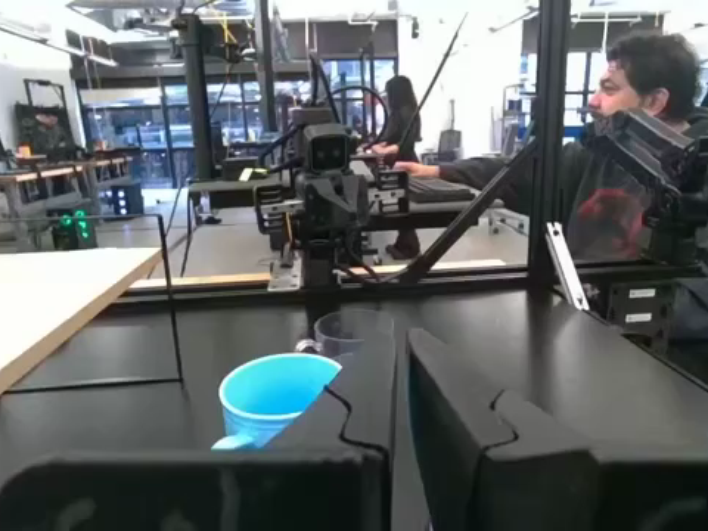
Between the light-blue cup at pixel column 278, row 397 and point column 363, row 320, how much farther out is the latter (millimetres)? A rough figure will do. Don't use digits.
One hundred ten millimetres.
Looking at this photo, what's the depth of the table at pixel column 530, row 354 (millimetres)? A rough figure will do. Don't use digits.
Five hundred forty-two millimetres.
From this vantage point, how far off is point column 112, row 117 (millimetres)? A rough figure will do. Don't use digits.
Four thousand five hundred eight millimetres.
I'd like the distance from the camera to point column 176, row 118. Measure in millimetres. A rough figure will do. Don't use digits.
Four thousand four hundred ninety millimetres.
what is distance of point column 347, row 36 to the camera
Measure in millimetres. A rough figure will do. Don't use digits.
Four thousand one hundred eighty-five millimetres.
